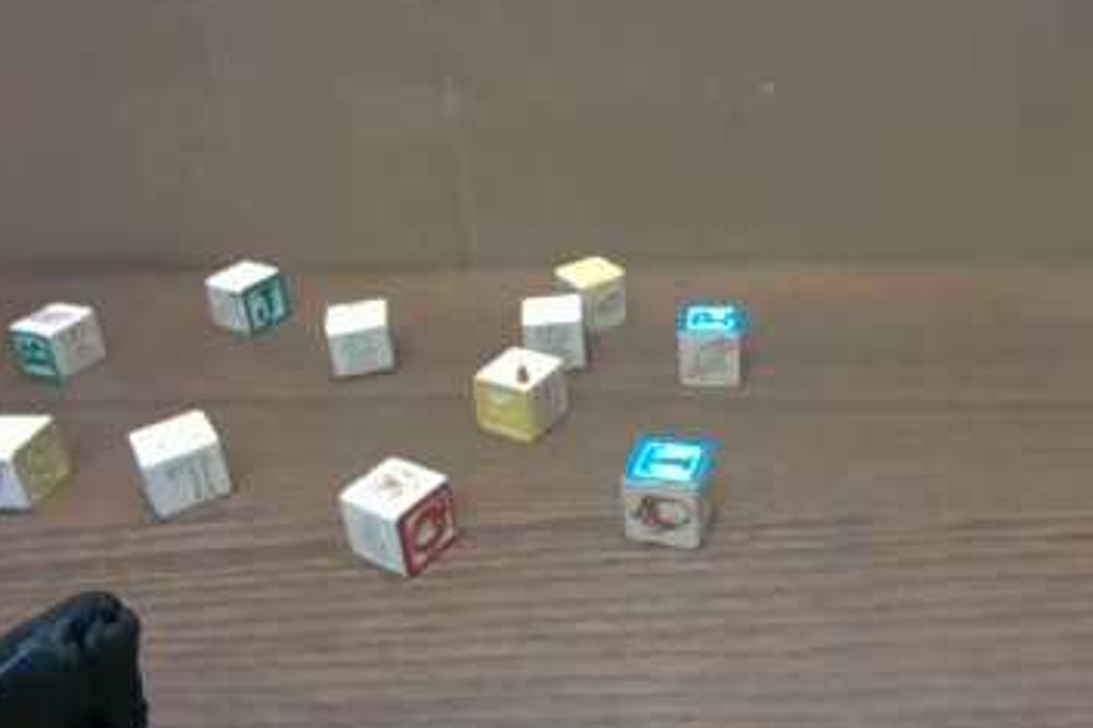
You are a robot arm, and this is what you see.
Operator: Is the wooden cube at (397, 506) wider than 1.2 inches across? Answer in JSON.
Robot: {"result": true}
Operator: For a robot that picked up the wooden cube at (397, 506), which way would it carry it to reach the pale cube at (174, 447), left or right in the frame? Answer in JSON.
Robot: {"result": "left"}
Operator: Does the bee cube at (664, 491) measure less than 0.5 inches in width? Answer in JSON.
Robot: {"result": false}
Operator: With the wooden cube at (397, 506) as the reference, is the bee cube at (664, 491) to its left or right in the image? Answer in JSON.
Robot: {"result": "right"}
Operator: For the bee cube at (664, 491) to end up at the green-faced cube at (246, 289), does it shift right or left? Answer in JSON.
Robot: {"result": "left"}
